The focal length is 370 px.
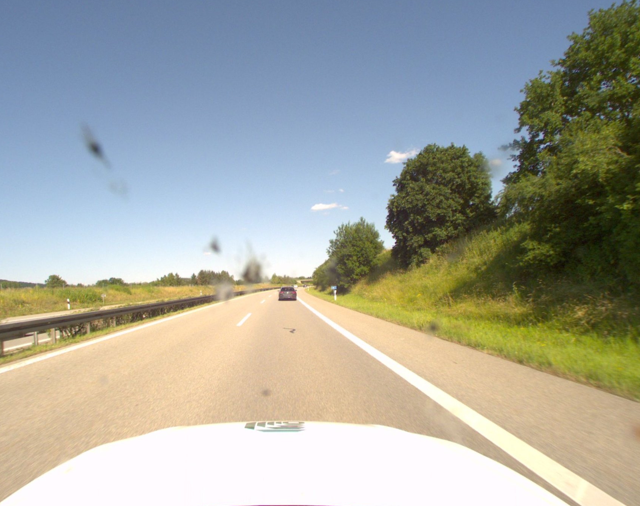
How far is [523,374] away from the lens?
6.30m

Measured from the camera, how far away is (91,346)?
8.53 metres

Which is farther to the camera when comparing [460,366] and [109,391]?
[460,366]

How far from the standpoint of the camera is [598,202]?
1320cm

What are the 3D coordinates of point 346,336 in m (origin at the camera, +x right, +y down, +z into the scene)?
(0.67, 2.37, 10.45)

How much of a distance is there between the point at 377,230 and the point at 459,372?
1675 inches

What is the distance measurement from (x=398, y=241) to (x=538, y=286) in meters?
20.1

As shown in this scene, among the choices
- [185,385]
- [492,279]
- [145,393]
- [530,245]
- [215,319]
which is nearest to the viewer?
[145,393]

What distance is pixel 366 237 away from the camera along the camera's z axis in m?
47.4

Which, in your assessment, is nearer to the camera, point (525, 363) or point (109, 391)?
point (109, 391)

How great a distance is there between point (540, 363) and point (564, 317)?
5.68 metres

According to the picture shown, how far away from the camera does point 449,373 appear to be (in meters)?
6.31

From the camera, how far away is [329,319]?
15741 mm

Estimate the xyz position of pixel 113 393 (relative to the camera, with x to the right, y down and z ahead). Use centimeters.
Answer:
(-296, 197, 472)

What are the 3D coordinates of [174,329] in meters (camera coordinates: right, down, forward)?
(-5.18, 2.65, 12.10)

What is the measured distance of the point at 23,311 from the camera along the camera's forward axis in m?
28.3

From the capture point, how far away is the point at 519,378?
608 cm

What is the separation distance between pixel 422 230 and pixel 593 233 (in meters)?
16.5

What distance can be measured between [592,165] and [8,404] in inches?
613

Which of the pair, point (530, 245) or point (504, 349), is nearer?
point (504, 349)

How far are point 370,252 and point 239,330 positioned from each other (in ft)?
113

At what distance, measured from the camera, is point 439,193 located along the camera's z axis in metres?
30.2

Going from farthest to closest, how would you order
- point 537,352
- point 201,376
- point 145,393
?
point 537,352 → point 201,376 → point 145,393
